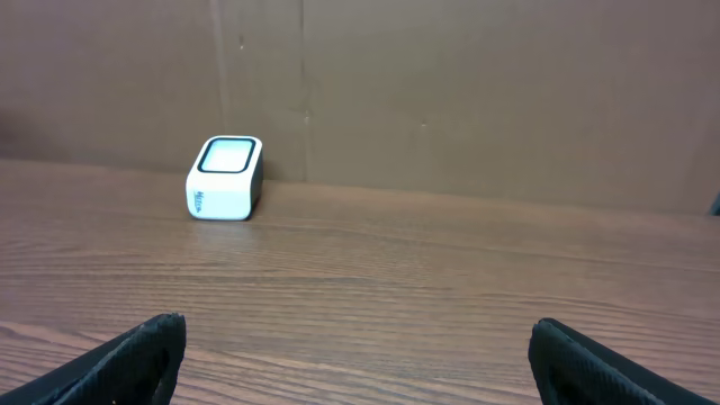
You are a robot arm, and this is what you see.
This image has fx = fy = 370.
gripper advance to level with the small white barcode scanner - 384 millimeters
